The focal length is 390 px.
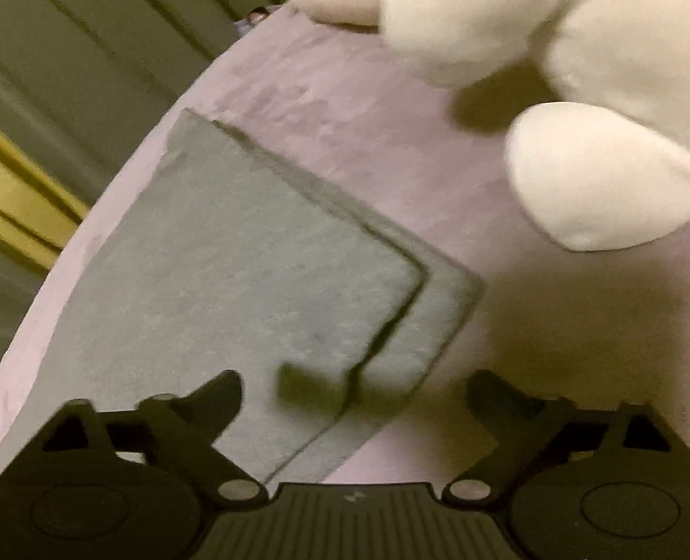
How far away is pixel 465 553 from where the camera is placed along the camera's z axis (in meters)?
0.042

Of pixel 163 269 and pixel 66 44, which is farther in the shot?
pixel 66 44

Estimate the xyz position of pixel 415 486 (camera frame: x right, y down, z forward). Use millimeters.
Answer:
(12, 34, 58)

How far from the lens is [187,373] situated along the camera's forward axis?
203mm

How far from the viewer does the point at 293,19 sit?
0.354m

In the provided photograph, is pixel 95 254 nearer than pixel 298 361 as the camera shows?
No

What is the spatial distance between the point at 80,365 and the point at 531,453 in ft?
1.019

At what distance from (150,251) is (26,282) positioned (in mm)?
1079

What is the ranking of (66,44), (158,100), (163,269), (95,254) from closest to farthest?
1. (163,269)
2. (95,254)
3. (66,44)
4. (158,100)

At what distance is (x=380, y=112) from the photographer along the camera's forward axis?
9.15 inches

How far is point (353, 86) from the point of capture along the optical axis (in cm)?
25.1

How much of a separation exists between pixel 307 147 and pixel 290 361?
0.138 m

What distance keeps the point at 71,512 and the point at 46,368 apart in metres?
0.352

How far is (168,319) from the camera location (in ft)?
0.729

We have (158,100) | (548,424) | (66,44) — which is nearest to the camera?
(548,424)

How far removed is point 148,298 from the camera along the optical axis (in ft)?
0.777

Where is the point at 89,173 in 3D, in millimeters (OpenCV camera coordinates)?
(-719, -302, 900)

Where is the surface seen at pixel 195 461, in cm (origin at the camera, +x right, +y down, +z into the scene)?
(-2.9, 3.4, 6.5)

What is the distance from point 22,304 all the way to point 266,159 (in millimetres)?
1206

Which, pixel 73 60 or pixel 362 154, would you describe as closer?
pixel 362 154

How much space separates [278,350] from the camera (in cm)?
19.0

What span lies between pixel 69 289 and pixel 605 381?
17.29 inches

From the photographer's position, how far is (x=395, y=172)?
209 millimetres
